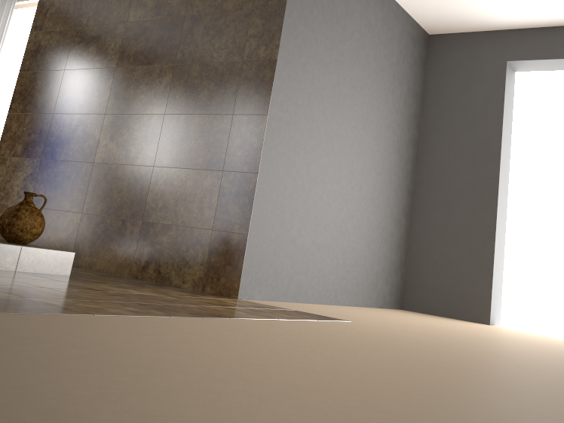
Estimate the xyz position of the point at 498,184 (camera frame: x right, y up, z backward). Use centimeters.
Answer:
(180, 22, -542)

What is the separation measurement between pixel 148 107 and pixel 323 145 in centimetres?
124

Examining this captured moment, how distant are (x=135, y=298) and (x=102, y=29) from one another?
280cm

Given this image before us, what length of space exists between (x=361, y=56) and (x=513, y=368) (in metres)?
3.02

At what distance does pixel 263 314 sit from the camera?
120 inches

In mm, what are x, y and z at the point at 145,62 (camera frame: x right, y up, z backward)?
(-980, 1058, -4579)

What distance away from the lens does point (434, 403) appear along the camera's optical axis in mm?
1423

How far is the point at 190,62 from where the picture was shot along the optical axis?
4334 millimetres

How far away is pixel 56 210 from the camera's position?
15.8 ft

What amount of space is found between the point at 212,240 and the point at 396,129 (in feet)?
7.17

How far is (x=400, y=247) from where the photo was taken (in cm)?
565

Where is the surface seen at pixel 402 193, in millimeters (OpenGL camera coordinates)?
(1031, 157, -5627)

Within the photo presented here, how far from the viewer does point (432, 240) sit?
224 inches

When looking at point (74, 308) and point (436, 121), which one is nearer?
point (74, 308)

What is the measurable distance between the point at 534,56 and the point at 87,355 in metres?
5.00

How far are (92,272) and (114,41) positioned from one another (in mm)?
1716

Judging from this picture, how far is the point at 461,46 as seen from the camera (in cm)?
575

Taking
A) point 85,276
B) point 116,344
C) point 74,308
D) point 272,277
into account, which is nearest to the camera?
point 116,344

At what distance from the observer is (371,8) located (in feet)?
16.2

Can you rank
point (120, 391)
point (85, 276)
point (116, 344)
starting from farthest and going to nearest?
point (85, 276) > point (116, 344) > point (120, 391)

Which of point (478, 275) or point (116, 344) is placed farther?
point (478, 275)

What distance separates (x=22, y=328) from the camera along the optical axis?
1.59 metres

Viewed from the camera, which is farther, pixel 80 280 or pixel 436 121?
pixel 436 121
